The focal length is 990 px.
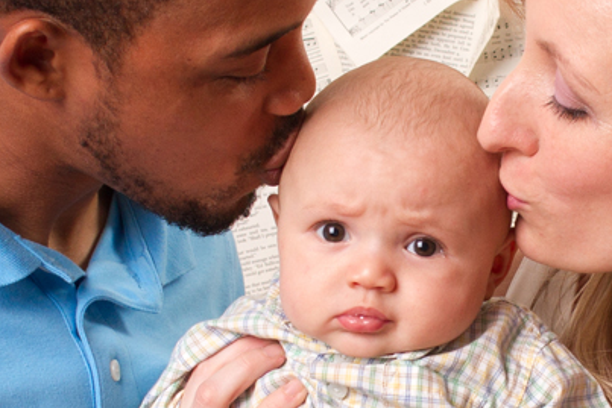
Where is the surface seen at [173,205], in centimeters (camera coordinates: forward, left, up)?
(143, 19, 0)

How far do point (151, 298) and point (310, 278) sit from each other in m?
0.35

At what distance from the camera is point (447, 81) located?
1.41 metres

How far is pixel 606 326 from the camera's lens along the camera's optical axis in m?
1.59

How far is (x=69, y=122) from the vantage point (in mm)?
1350

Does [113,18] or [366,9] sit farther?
[366,9]

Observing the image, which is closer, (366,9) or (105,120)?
(105,120)

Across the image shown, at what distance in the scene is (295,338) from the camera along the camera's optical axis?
54.7 inches

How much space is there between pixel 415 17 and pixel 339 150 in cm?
119

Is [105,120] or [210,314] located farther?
[210,314]

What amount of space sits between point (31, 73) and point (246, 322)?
0.45m

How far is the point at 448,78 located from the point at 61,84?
54 centimetres

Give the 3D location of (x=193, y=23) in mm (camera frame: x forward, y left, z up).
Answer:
(1268, 142, 228)

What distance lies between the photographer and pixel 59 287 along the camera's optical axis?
1408mm

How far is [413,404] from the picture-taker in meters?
1.29

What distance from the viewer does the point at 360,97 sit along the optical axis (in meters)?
1.37

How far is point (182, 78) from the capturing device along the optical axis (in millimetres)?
1310

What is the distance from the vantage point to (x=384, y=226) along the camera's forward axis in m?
1.29

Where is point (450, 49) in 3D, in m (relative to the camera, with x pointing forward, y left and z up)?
(2.44, -0.36, 0.38)

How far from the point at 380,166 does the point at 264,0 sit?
0.26 metres

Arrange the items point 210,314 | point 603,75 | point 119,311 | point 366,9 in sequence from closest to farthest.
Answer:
point 603,75
point 119,311
point 210,314
point 366,9

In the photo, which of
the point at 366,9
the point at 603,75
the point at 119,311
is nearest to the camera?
the point at 603,75

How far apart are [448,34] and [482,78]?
0.48 ft
